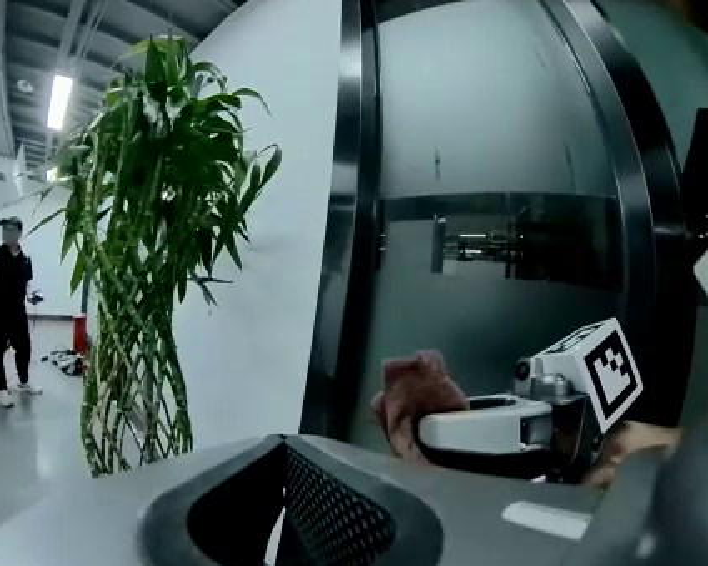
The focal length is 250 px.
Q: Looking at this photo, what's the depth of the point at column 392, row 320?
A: It's about 640mm away.
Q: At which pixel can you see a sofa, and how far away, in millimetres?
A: There isn't a sofa in this view.
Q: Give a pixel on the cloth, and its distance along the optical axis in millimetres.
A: column 417, row 392, 182mm
